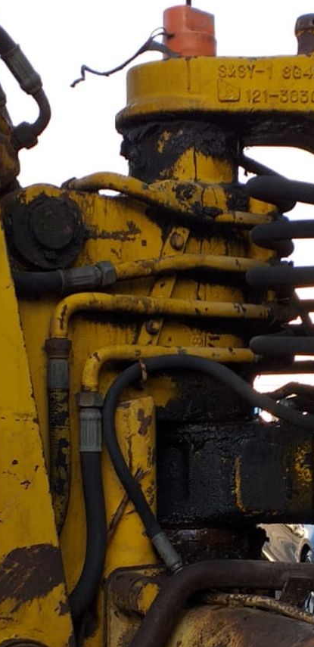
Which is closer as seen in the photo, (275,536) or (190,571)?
(190,571)

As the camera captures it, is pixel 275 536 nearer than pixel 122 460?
No

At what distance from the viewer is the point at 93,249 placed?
80.5 inches

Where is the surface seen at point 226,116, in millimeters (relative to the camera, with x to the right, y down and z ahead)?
(133, -390, 2193)

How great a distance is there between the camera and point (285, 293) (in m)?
2.30

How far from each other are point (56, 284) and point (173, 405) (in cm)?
30

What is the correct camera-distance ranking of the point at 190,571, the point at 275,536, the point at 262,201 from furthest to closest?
the point at 275,536
the point at 262,201
the point at 190,571

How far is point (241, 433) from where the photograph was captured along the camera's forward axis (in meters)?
2.03

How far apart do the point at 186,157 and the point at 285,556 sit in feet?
20.8

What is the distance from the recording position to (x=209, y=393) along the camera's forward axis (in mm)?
2074

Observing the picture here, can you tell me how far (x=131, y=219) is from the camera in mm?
2076

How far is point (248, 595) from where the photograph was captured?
5.77 ft

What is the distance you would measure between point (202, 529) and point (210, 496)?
0.06m

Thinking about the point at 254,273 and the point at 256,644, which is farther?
the point at 254,273

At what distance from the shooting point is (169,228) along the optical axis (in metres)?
2.10

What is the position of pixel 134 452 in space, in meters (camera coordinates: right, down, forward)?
(-0.04, 0.22, 1.94)

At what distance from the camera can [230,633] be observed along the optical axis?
1579 millimetres

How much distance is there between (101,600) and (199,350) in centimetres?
47

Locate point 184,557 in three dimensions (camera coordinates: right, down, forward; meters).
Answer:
(0.05, 0.42, 2.00)

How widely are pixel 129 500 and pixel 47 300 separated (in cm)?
38

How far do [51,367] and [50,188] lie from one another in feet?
1.07

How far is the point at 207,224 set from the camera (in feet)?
6.91

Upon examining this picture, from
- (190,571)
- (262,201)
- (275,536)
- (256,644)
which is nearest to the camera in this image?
(256,644)
